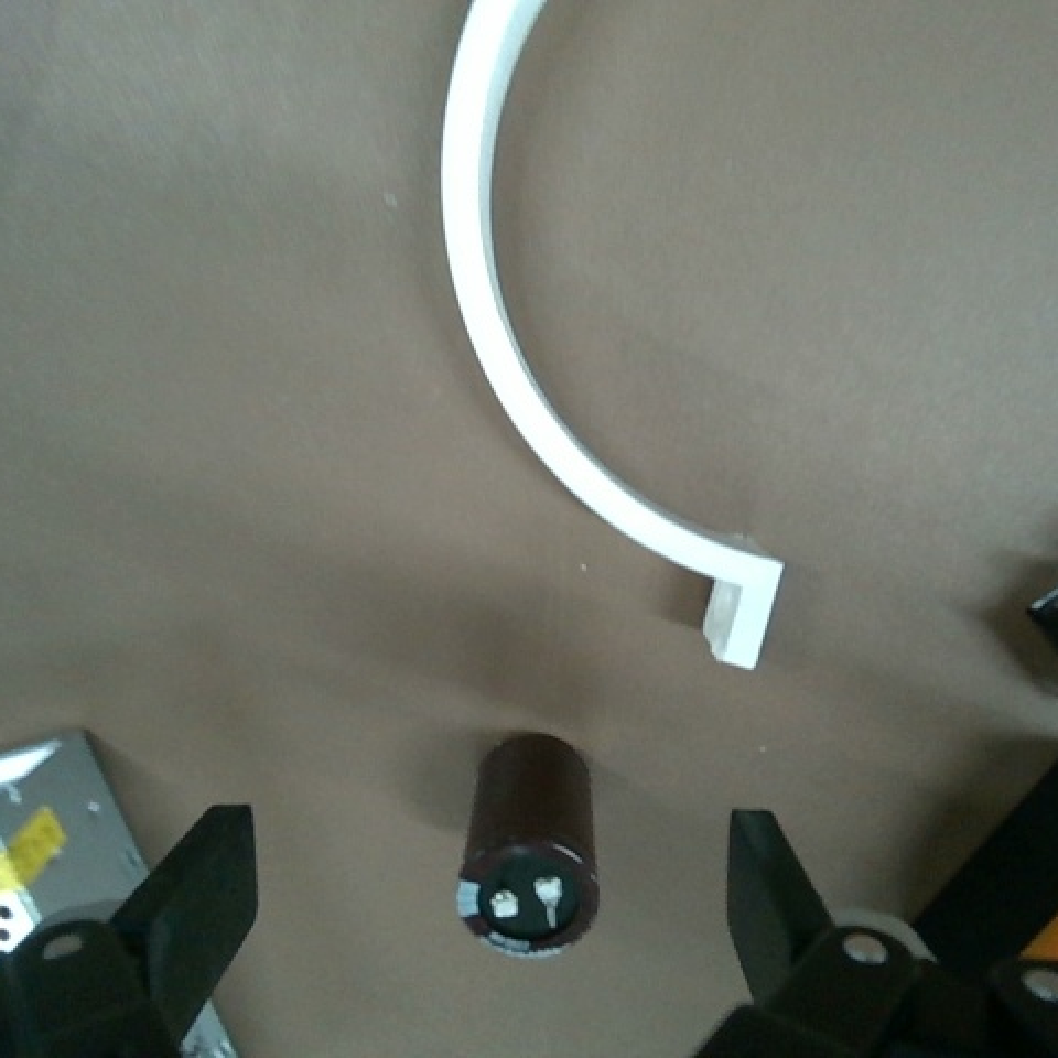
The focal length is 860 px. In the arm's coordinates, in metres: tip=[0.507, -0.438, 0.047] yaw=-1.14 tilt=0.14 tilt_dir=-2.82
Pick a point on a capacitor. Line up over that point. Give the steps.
Capacitor: at (534, 851)
Where the gripper would land: (499, 793)
Error right in the picture ≈ 0.008 m
Error up in the picture ≈ -0.005 m
Picture right, in the arm's axes = (cos(yaw), sin(yaw)) = (cos(-1.14), sin(-1.14)) = (0.418, -0.909)
Picture up, in the arm's axes = (-sin(yaw), cos(yaw)) = (0.909, 0.418)
Move = error right * picture right + error up * picture up = 0.008 * (0.418, -0.909) + (-0.005) * (0.909, 0.418) = (-0.001, -0.009) m
New position = tip + move = (0.507, -0.438) + (-0.001, -0.009) = (0.506, -0.447) m
Distance to move = sqrt((-0.001)^2 + (-0.009)^2) = 0.009 m
Lined up already (within 0.02 m)? 0.009 < 0.02, so yes
